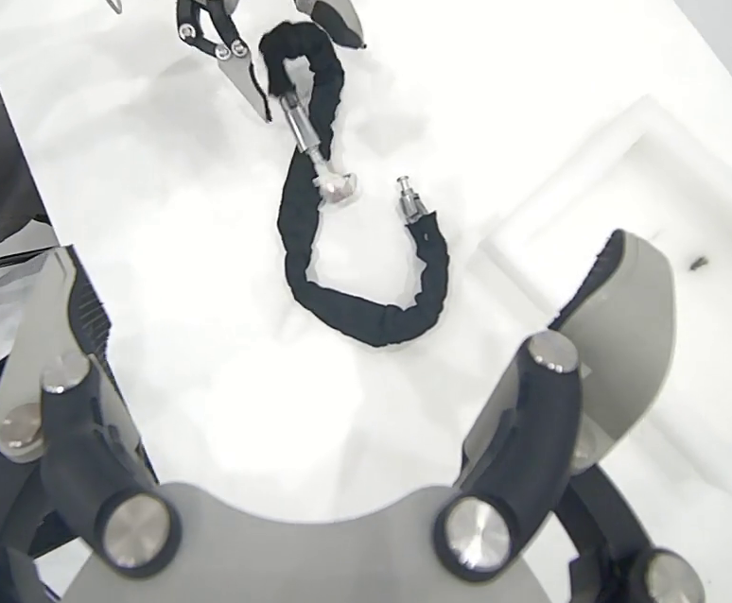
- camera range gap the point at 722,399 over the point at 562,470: 29 cm.
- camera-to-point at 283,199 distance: 38 cm.
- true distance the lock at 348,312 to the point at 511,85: 24 cm.
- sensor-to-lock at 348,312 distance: 38 cm.
